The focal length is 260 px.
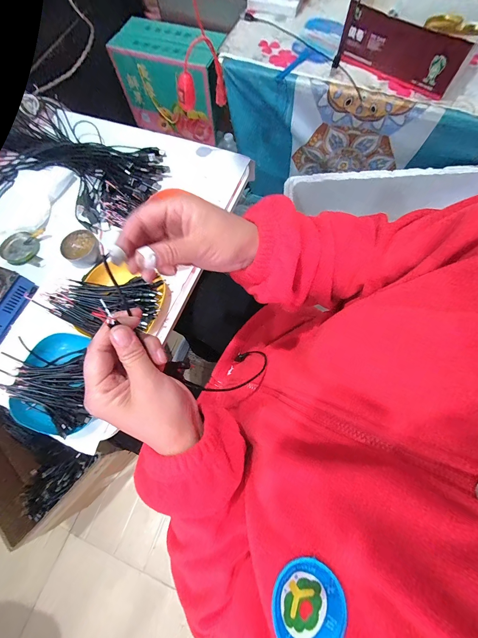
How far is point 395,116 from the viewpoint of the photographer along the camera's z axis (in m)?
0.589

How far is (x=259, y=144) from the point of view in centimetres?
77.9

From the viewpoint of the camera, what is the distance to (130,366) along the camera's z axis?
22.0cm

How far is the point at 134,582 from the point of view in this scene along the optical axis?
33.38 inches

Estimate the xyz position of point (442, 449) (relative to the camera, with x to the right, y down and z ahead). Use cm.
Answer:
(13.0, 8.3, 17.0)

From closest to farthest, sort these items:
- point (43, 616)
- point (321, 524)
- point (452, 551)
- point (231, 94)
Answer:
point (452, 551)
point (321, 524)
point (231, 94)
point (43, 616)

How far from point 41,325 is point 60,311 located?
0.107 ft

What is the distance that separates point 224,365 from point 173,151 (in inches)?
18.15

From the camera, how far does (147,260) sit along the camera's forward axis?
222mm

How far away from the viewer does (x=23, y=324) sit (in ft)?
1.306

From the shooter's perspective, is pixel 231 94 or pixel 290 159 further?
pixel 290 159

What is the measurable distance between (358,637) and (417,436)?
0.118 m

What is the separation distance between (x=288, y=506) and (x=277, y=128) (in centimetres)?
84.3

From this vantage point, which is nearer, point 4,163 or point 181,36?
point 4,163

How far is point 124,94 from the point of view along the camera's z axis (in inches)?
34.62

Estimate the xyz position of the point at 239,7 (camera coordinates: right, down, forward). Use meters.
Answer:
(0.002, -0.823, 0.699)

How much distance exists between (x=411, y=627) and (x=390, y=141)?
33.37 inches

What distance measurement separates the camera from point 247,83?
0.637 meters

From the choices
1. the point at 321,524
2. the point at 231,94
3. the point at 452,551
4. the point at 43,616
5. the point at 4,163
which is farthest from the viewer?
the point at 43,616

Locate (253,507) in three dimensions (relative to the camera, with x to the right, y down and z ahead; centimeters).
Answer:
(1.4, 18.4, 25.8)

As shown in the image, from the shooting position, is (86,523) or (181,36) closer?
(181,36)

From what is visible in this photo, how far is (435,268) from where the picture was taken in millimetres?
231

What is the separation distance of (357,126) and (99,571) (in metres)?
1.473
